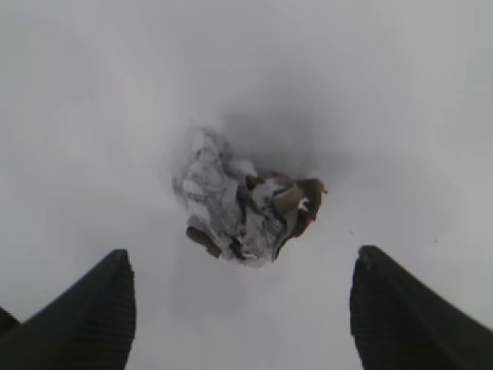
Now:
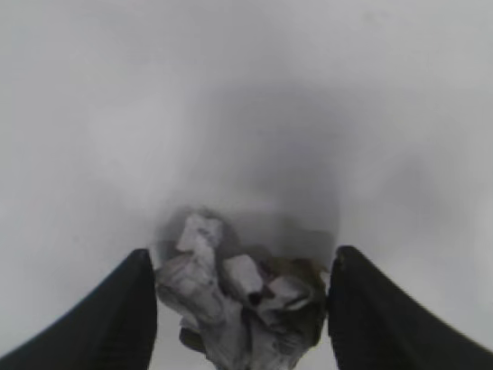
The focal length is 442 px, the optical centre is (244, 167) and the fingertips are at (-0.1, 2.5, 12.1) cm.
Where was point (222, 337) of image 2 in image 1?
[223, 203]
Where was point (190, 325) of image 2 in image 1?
[196, 221]
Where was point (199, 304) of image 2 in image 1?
[206, 179]
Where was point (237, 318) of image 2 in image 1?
[234, 191]
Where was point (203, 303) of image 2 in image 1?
[209, 177]
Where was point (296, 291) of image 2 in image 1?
[284, 185]
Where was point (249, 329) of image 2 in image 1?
[244, 211]
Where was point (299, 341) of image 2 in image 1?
[282, 229]
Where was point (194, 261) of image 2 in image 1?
[203, 150]
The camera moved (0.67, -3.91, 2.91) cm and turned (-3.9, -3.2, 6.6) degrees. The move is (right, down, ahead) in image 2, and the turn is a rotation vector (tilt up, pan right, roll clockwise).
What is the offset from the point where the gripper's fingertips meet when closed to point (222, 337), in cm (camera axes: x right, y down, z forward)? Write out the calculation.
Same point in image 1: (223, 203)
Lens distortion: small
With the camera's turn undone = (223, 203) rotated by (3.9, 3.2, -6.6) degrees = (250, 174)
Disparity in y = 174 - 337 = -163 px
Pixels from centre = 174 - 167 = 7 px
Depth = (focal length * move down - pixels from centre * move ahead) / disparity = (442 * (-3.91) - 7 * 2.91) / (-163) = (-1728.22 - 20.37) / (-163) = -1748.59 / (-163) = 10.7 cm
Right of the camera = (x - centre x) * depth / focal length = (222 - 244) * 10.7 / 442 = -0.5 cm
Down from the camera = (y - centre y) * depth / focal length = (337 - 167) * 10.7 / 442 = 4.1 cm
From the fingertips = (right, down, depth) - fingertips = (-0.5, 4.1, 10.7) - (-0.1, 2.5, 12.1) = (-0.4, 1.6, -1.4) cm
Between the fingers? yes
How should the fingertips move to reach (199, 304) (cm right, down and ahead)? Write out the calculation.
Same point in image 1: (206, 179)
Lens distortion: small
With the camera's turn undone = (206, 179) rotated by (3.9, 3.2, -6.6) degrees = (231, 152)
Disparity in y = 152 - 304 = -152 px
Pixels from centre = 152 - 167 = -15 px
Depth = (focal length * move down - pixels from centre * move ahead) / disparity = (442 * (-3.91) - (-15) * 2.91) / (-152) = (-1728.22 - (-43.65)) / (-152) = -1684.57 / (-152) = 11.1 cm
Right of the camera = (x - centre x) * depth / focal length = (199 - 244) * 11.1 / 442 = -1.1 cm
Down from the camera = (y - centre y) * depth / focal length = (304 - 167) * 11.1 / 442 = 3.4 cm
From the fingertips = (right, down, depth) - fingertips = (-1.1, 3.4, 11.1) - (-0.1, 2.5, 12.1) = (-1.0, 0.9, -1.0) cm
Between the fingers? yes
